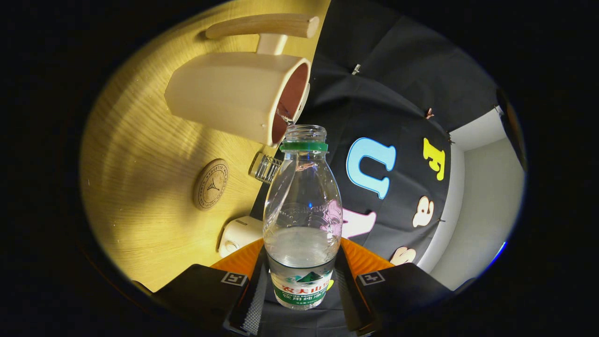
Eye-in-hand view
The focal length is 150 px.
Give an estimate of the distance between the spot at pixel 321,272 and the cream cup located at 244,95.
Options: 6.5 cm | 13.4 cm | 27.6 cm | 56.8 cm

13.4 cm

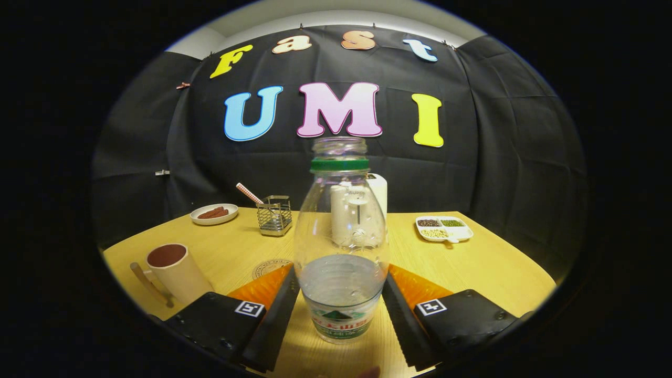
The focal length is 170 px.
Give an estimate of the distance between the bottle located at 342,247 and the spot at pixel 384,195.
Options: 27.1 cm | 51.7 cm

27.1 cm

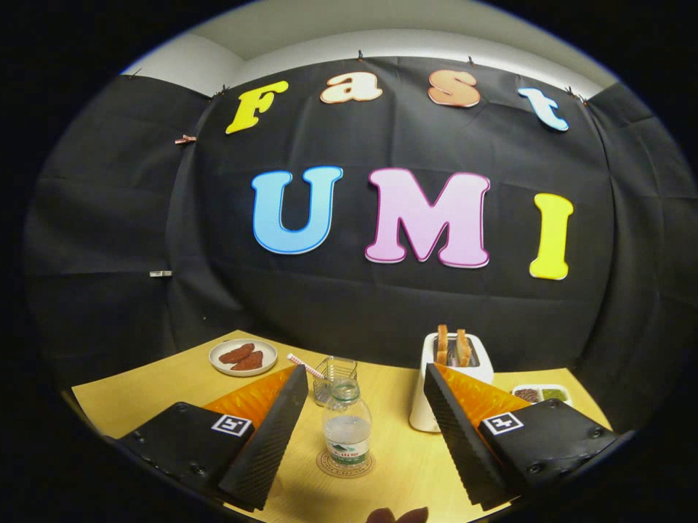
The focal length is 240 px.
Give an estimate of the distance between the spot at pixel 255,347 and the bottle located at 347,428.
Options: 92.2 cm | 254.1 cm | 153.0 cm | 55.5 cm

55.5 cm

